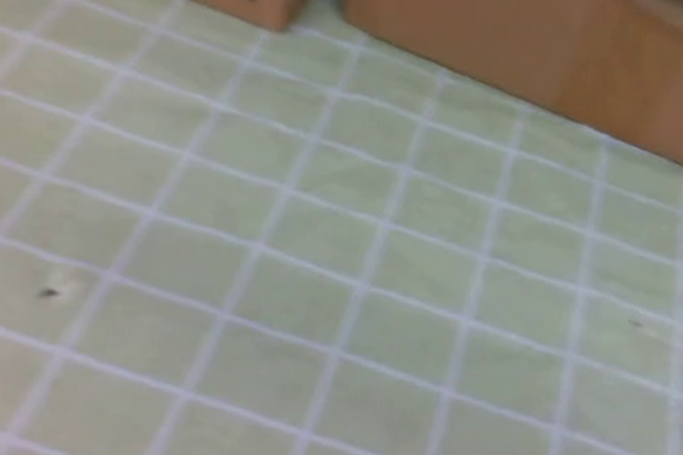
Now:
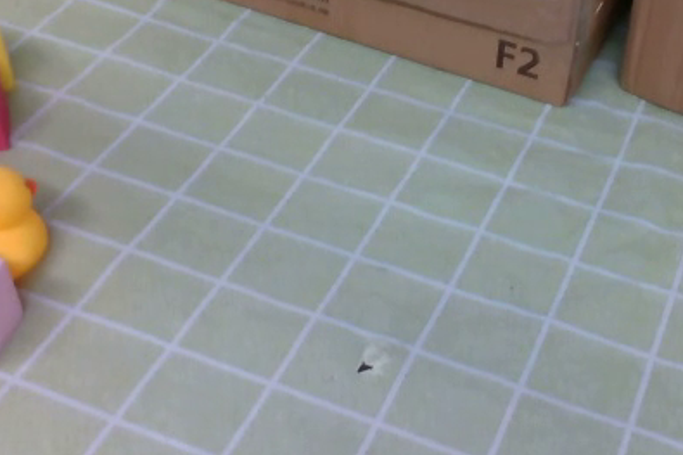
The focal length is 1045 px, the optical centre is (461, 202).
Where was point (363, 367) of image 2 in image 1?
[49, 292]
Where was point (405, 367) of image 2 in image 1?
[96, 293]
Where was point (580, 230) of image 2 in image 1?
[293, 158]
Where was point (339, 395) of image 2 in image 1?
[18, 322]
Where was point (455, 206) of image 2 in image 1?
[160, 128]
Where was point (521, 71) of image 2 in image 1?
out of view
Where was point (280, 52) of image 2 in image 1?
out of view
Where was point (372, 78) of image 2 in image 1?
out of view
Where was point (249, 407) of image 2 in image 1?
out of view
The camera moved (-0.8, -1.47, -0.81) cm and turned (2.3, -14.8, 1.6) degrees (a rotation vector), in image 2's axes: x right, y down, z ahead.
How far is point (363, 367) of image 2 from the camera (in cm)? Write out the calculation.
In image 1: (49, 292)
Lens distortion: small
Without the rotation = (49, 292) rotated by (-2.3, 14.8, -1.6) degrees = (340, 335)
Parallax in y = 335 - 367 = -32 px
Pixels from centre = 335 - 202 = 133 px
Depth = (focal length * move down - pixels from centre * move ahead) / parallax = (1045 * (-1.47) - 133 * (-0.81)) / (-32) = (-1536.15 - (-107.73)) / (-32) = -1428.42 / (-32) = 44.6 cm
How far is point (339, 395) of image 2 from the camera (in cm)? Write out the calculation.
In image 1: (18, 322)
Lens distortion: small
Without the rotation = (18, 322) rotated by (-2.3, 14.8, -1.6) degrees = (313, 363)
Parallax in y = 363 - 395 = -32 px
Pixels from centre = 363 - 202 = 161 px
Depth = (focal length * move down - pixels from centre * move ahead) / parallax = (1045 * (-1.47) - 161 * (-0.81)) / (-32) = (-1536.15 - (-130.41)) / (-32) = -1405.74 / (-32) = 43.9 cm
